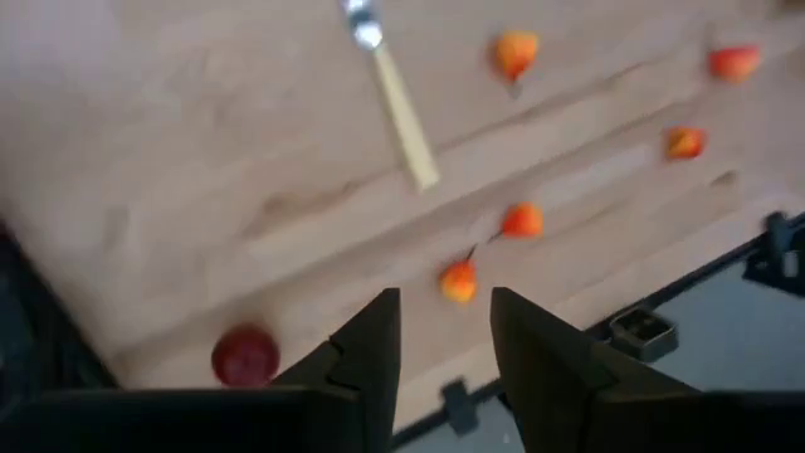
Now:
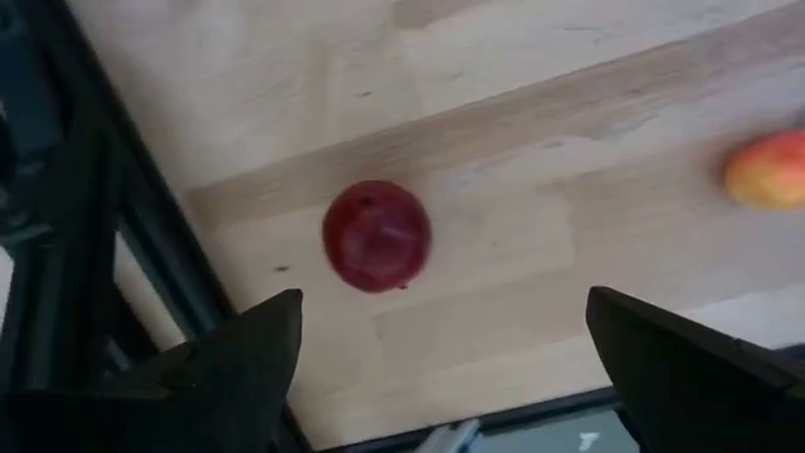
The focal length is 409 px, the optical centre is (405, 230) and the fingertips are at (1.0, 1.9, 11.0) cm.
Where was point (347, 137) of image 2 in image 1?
[222, 300]
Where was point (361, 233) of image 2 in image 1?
[237, 359]
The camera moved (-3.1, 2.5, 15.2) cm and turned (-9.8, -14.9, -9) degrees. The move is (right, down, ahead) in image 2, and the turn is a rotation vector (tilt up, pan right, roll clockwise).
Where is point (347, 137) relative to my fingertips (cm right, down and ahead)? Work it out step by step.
Match in image 1: (222, 300)
Lens distortion: small
Corrected for the turn = (222, 300) rotated by (9.8, 14.9, 9) degrees = (337, 208)
Parallax in y = 208 - 137 = 71 px
Pixels from centre = 208 - 230 = -22 px
Depth = (focal length * move down - pixels from centre * move ahead) / parallax = (409 * 2.5 - (-22) * 15.2) / 71 = (1022.5 - (-334.4)) / 71 = 1356.9 / 71 = 19.1 cm
Right of the camera = (x - centre x) * depth / focal length = (347 - 405) * 19.1 / 409 = -2.7 cm
Down from the camera = (y - centre y) * depth / focal length = (137 - 230) * 19.1 / 409 = -4.3 cm
From the fingertips = (right, down, depth) - fingertips = (-2.7, -4.3, 19.1) - (1.0, 1.9, 11.0) = (-3.7, -6.2, 8.1) cm
Would closing now pinch that exact spot? no
